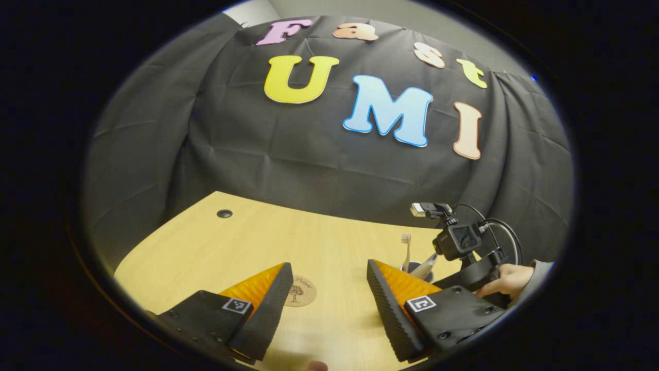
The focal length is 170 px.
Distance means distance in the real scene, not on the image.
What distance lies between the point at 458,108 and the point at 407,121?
0.380 m

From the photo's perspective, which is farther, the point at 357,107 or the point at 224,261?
the point at 357,107

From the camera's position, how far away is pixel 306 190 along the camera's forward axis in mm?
795

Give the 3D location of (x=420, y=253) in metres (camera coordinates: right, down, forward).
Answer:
(0.299, 0.245, 0.463)

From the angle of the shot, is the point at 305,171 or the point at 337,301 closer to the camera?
the point at 337,301

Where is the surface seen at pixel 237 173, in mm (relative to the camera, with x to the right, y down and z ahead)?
(-501, -93, 758)

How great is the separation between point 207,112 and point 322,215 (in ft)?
3.030

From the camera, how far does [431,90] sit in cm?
61.9

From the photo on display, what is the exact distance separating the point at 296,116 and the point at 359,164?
39.4 cm

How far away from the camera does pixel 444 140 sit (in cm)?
69.0

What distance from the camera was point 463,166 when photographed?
682mm

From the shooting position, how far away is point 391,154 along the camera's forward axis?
0.749m

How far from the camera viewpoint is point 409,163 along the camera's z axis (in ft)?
2.497

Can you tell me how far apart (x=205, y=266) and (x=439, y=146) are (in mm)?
1082

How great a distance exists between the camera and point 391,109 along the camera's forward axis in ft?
2.215

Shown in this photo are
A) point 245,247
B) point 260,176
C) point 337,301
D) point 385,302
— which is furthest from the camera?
point 260,176

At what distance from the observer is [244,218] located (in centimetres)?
52.5

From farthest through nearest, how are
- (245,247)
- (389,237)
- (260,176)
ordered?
1. (260,176)
2. (389,237)
3. (245,247)

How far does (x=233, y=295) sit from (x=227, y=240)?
1.346ft

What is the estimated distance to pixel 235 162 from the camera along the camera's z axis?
2.433 feet

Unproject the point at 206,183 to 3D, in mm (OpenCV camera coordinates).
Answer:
(-750, -39, 769)

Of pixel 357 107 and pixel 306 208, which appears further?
pixel 306 208

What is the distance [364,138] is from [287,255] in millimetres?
635
